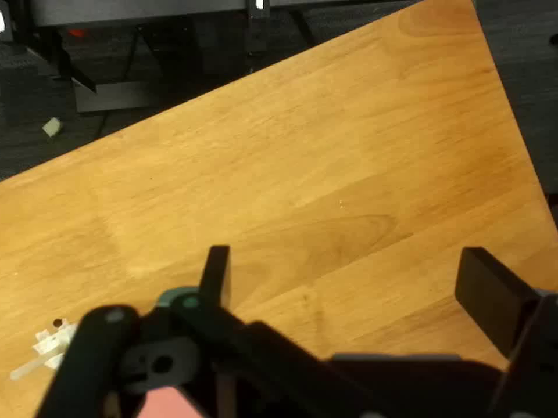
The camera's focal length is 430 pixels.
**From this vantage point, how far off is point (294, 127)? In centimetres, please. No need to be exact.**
Approx. 44 centimeters.

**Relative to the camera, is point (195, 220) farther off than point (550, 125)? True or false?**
False.

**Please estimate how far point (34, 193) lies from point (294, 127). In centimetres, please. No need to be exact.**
Approx. 27 centimeters.

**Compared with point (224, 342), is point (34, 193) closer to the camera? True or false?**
False.

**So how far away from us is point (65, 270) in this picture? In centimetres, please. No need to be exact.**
Approx. 42 centimeters.

